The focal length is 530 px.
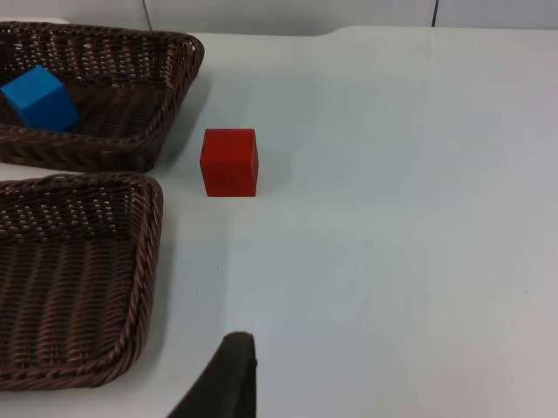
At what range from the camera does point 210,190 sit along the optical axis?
0.53 meters

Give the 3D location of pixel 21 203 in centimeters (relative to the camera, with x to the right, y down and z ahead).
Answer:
(-22.6, -1.8, 47.3)

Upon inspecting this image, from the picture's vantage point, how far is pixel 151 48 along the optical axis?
60.9 centimetres

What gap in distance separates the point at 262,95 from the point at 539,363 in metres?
0.41

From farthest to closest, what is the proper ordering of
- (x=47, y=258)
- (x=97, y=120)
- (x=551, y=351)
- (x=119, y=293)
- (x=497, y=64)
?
(x=497, y=64)
(x=97, y=120)
(x=47, y=258)
(x=119, y=293)
(x=551, y=351)

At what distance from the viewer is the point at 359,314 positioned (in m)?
0.44

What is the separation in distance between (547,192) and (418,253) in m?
0.15

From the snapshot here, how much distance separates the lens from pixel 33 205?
0.47m

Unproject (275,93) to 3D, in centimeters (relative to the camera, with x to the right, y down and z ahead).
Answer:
(-0.3, -15.6, 63.6)

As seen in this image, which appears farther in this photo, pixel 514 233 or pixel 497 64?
pixel 497 64

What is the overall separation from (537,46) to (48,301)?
0.63 meters

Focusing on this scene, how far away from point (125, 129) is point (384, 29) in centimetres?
36.7

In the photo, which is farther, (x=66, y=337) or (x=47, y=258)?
(x=47, y=258)

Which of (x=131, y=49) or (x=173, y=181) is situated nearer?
(x=173, y=181)

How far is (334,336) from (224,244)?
0.14 meters

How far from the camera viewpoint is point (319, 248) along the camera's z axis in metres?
0.48

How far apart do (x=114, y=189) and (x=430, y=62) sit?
1.365 ft

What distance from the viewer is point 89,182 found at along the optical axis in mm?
464

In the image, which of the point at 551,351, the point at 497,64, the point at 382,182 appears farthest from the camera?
the point at 497,64

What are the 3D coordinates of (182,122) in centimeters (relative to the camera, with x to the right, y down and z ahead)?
(-10.9, -11.7, 61.2)

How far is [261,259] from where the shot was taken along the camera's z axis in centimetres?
47.9

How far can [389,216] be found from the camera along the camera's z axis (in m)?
0.50

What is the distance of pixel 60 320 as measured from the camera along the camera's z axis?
436 millimetres
